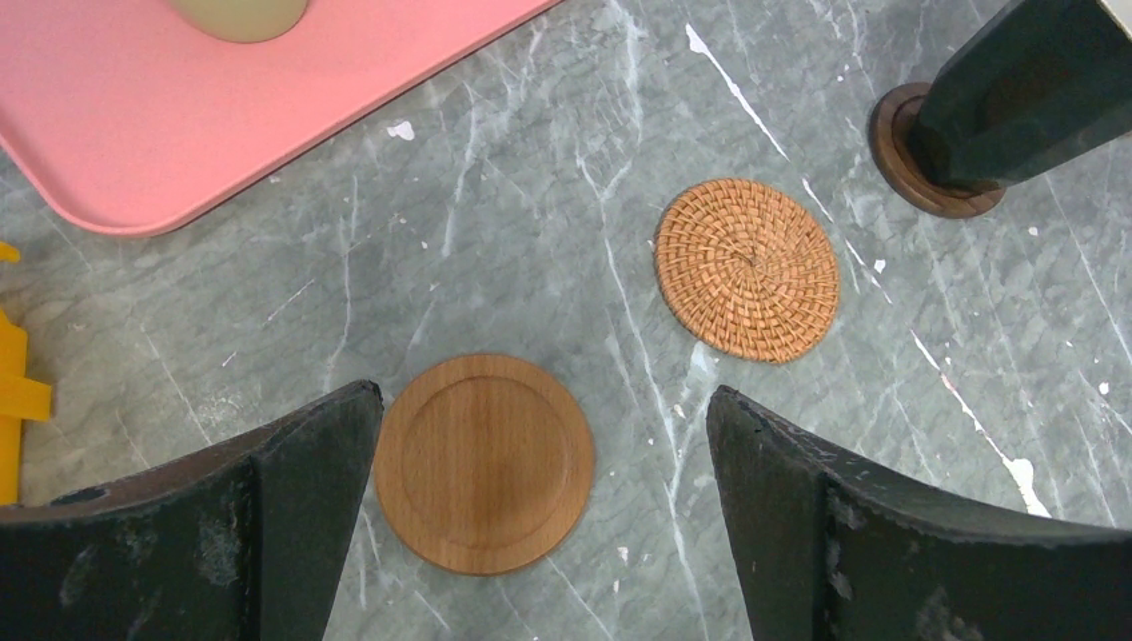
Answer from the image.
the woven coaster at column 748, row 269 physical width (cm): 10.0
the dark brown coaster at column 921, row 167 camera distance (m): 0.325
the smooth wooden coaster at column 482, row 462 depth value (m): 0.238
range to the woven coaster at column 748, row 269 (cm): 28.8
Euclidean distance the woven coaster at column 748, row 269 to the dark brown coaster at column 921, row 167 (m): 0.133
